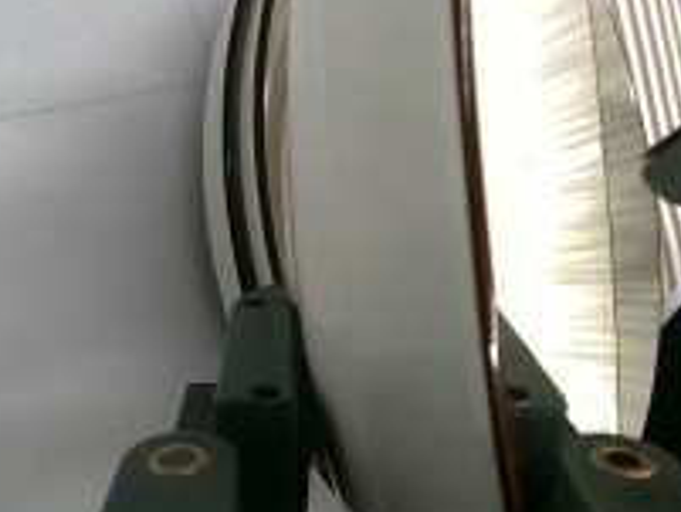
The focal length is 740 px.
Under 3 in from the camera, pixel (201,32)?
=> no
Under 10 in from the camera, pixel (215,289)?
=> yes
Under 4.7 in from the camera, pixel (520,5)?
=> no
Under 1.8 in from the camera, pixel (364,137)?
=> no
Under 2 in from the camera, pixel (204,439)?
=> no
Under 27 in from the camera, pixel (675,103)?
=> yes
